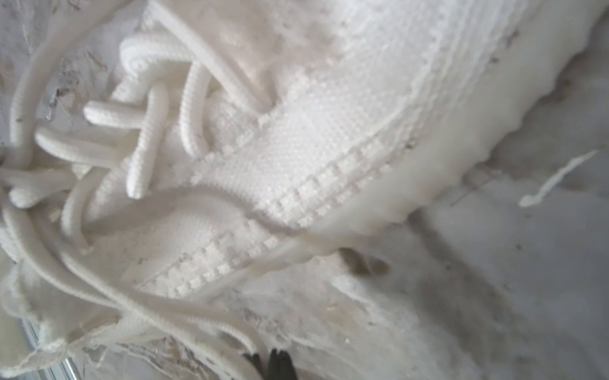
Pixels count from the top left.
Tell me how far into the scene the spot at pixel column 148, row 106 sits, measured from the camera. Use m. Leave out the unit.
0.078
Estimate the distance from the camera to the spot at pixel column 158, row 353. Use m. Leave out the unit.
0.187
Can you estimate how far the spot at pixel column 501, row 159 is from the spot at pixel column 247, row 11 (m)? Leave out the unit.
0.069
What depth does the camera see the spot at pixel column 247, row 11 at (m)? Leave out the unit.
0.073
For this image, is the spot at pixel column 369, row 1 less than 0.1m away from the camera?
Yep.
